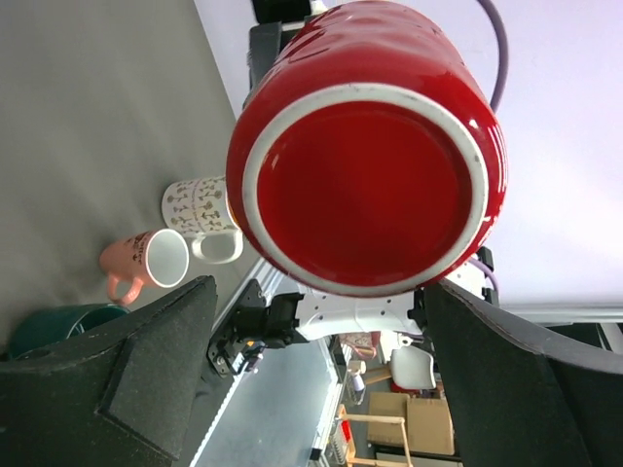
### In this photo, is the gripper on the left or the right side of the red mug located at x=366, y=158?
left

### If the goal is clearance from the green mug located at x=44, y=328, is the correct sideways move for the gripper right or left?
right

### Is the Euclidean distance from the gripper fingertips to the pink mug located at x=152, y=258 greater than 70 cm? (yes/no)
no

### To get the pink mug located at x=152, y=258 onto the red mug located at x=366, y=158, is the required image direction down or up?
up

